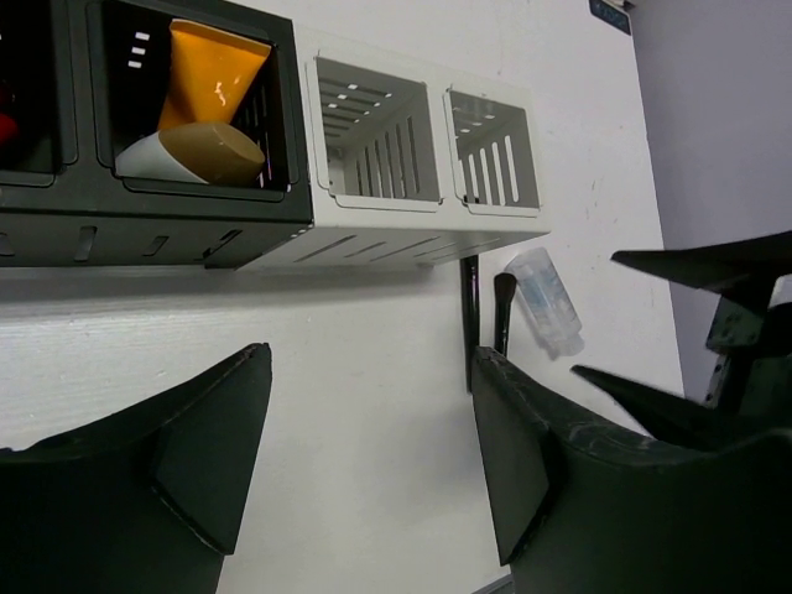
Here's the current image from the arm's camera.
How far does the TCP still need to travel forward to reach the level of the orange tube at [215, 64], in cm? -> 15.0 cm or so.
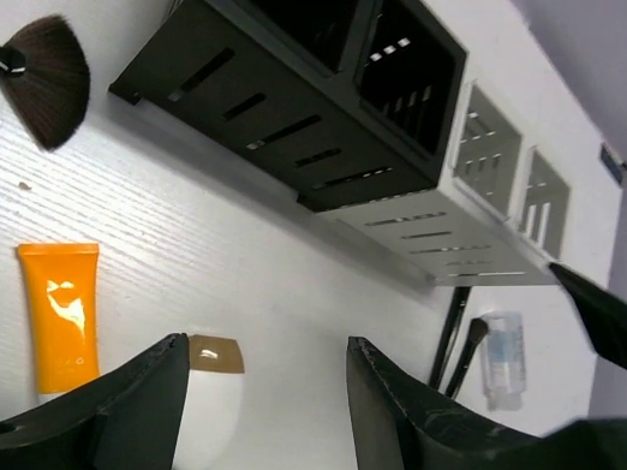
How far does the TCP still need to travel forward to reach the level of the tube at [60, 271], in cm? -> 10.9 cm or so.
